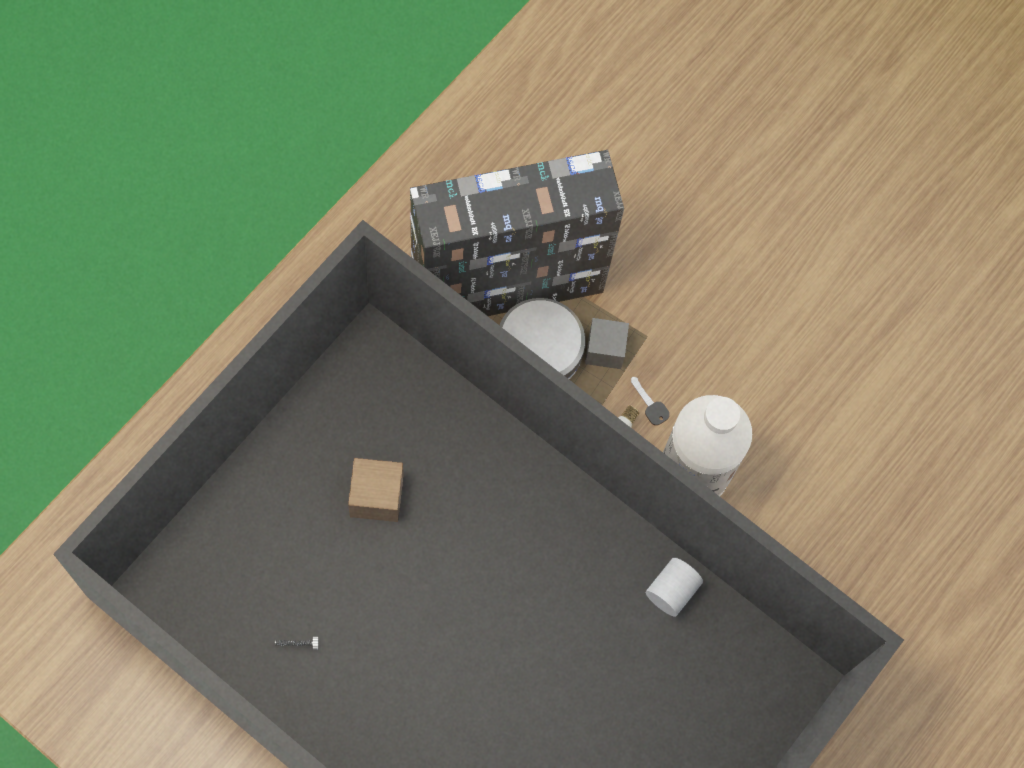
So how far away from us is the box near column 520, row 231 in this picture? I need it in feet.
=> 5.4 feet
Tell me: the bottle near column 710, row 440 or the spot at pixel column 119, row 321, which is nearer the camera?
=> the bottle near column 710, row 440
In this picture, how far from the camera is the spot at pixel column 803, row 596? I need it in feet.
=> 5.4 feet
